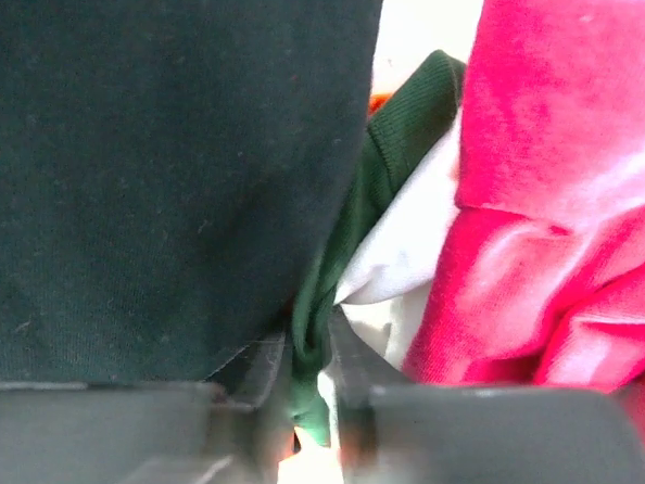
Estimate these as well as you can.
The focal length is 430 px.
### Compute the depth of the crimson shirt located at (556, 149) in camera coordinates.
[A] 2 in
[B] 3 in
B

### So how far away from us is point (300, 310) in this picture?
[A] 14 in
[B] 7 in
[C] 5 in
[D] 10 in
C

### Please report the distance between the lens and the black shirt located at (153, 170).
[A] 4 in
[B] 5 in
A

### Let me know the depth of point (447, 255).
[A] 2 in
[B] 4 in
B

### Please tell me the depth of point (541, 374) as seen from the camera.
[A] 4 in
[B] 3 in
A

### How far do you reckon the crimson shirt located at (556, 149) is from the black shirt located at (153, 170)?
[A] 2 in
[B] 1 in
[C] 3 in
C

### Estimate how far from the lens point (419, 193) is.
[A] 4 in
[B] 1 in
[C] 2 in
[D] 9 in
A

